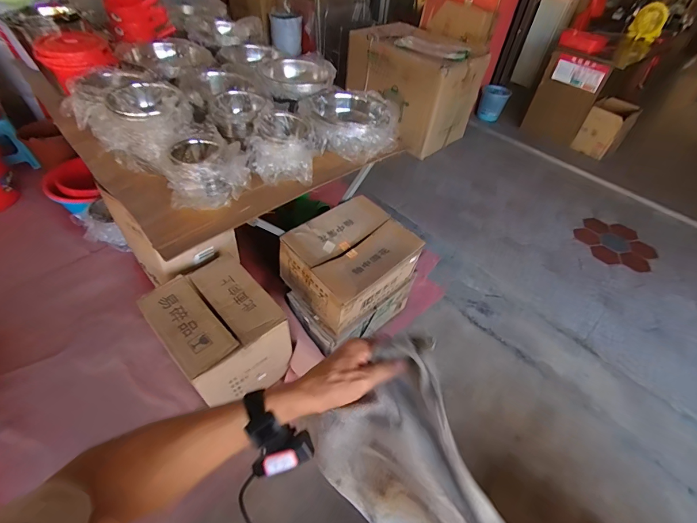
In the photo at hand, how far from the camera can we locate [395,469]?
459 mm

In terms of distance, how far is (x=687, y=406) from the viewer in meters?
1.537

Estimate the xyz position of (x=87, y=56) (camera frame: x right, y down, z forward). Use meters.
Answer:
(-0.967, -0.761, 1.299)

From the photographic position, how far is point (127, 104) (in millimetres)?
1149

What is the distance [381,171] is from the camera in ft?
7.628

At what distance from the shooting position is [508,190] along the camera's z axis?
2512 mm

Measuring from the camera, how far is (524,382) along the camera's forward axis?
5.584ft

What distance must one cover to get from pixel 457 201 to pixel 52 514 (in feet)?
7.717

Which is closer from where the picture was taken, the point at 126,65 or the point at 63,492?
the point at 63,492

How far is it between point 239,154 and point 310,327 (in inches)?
29.51

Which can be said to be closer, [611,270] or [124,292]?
[124,292]

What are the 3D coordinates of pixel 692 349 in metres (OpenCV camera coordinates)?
(1.666, 0.428, 1.692)

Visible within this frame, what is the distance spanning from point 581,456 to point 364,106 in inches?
70.51

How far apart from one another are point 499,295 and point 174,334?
1.605 metres

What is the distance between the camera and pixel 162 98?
1.184 metres

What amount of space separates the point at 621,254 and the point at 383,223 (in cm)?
160.4

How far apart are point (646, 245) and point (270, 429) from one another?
2.685 metres

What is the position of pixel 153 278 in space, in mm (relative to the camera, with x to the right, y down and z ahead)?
(-847, 74, 1520)

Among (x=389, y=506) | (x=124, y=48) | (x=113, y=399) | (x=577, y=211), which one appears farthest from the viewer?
(x=577, y=211)

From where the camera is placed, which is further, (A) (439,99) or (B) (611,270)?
(A) (439,99)

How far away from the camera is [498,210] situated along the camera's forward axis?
234.8 cm

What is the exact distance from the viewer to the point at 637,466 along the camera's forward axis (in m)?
1.415

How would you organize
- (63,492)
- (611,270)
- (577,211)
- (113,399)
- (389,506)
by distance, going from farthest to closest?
(577,211) → (611,270) → (113,399) → (389,506) → (63,492)
